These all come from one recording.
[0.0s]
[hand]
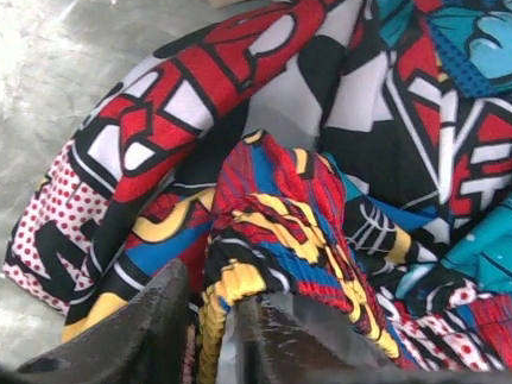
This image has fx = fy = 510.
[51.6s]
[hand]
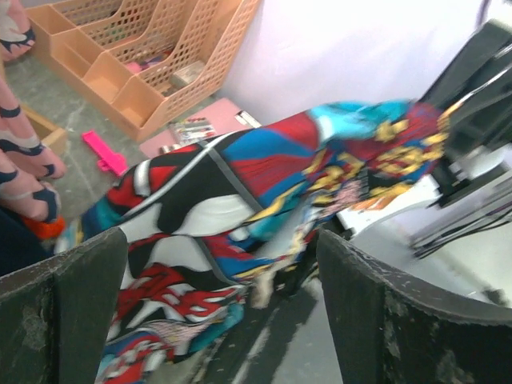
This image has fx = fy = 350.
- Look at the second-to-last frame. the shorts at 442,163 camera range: 8.0 inches
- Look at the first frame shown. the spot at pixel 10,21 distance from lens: 7.9 inches
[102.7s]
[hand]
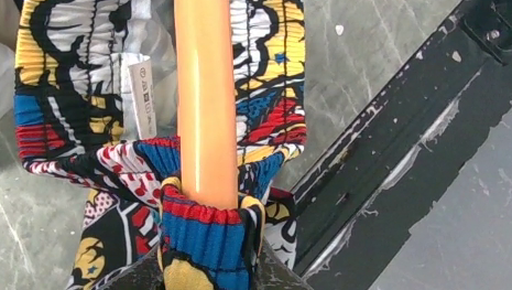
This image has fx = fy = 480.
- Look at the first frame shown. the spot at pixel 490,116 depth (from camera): 8.4 inches
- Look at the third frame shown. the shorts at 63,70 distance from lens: 7.3 inches
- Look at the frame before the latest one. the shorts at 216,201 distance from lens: 6.9 inches
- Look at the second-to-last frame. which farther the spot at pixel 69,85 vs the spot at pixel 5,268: the spot at pixel 69,85
